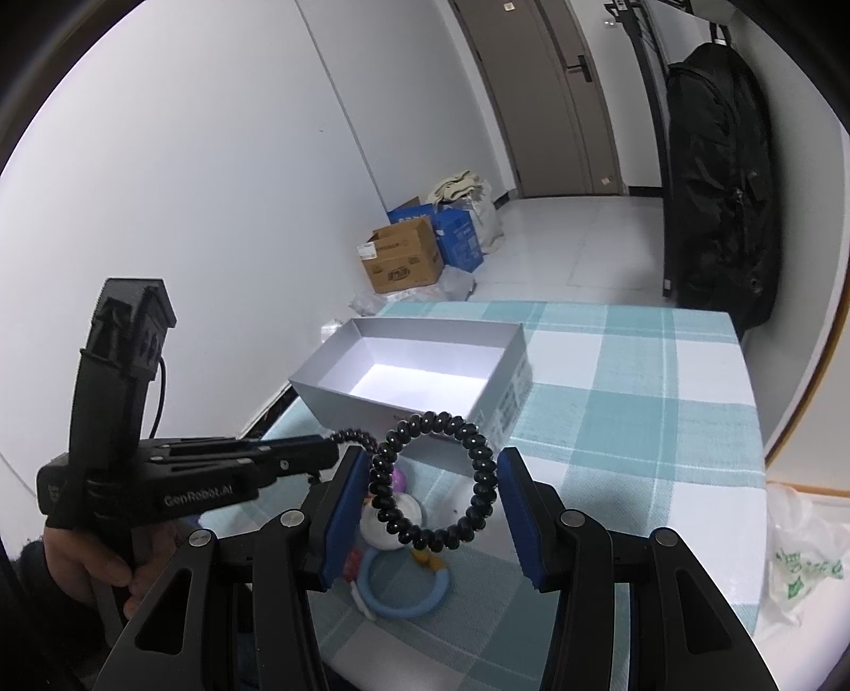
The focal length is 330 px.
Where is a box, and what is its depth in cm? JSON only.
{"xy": [399, 255], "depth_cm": 113.7}
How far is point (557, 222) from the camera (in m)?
1.692
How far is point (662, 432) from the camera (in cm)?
18.3
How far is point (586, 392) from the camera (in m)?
0.239
